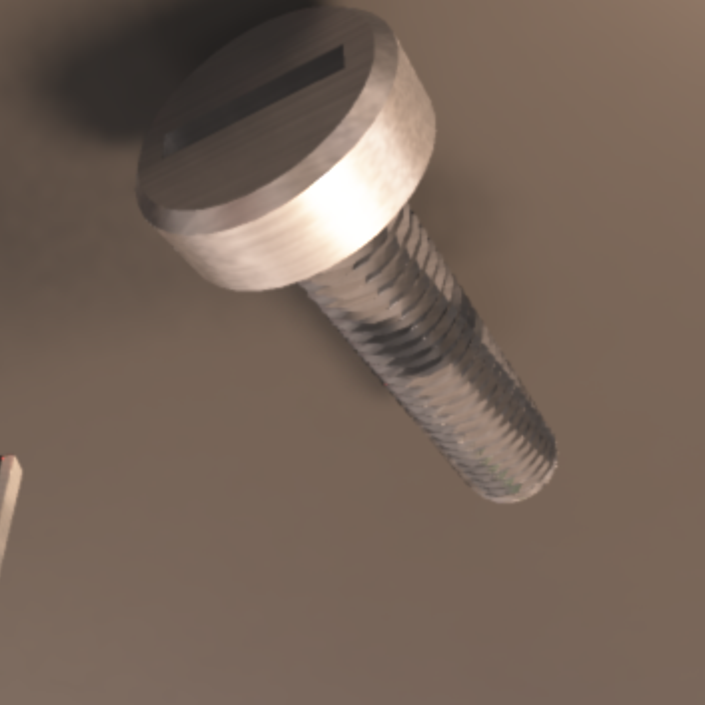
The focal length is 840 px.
1. What depth would a depth sensor at the camera report for the spot at [644, 458] (cm)? Round it. Answer in JSON.
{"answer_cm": 21}
2. The spot at [652, 478] and the bolt at [324, 206]: distance (cm)? Round it. Answer in JSON.
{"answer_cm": 16}
3. What's the camera's distance to the bolt at [324, 206] (cm)? Round it. Answer in JSON.
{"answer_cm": 9}
4. How far does the spot at [396, 220] lie from the point of view of this shot (cm)? Round it. Answer in JSON.
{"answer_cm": 12}
5. Which object, the spot at [652, 478] or the spot at [30, 30], has more distance to the camera? Answer in JSON.
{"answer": "spot at [652, 478]"}
